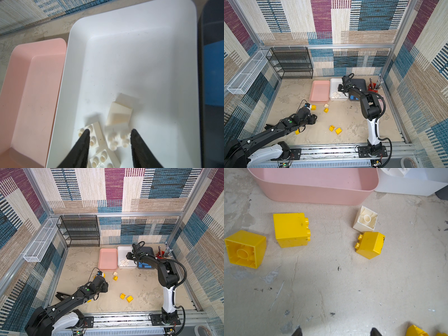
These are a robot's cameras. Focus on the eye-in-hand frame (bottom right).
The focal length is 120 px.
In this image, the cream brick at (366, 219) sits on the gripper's right.
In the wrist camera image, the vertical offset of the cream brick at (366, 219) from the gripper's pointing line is 6.8 cm up.
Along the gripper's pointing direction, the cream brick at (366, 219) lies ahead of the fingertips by 14.6 cm.
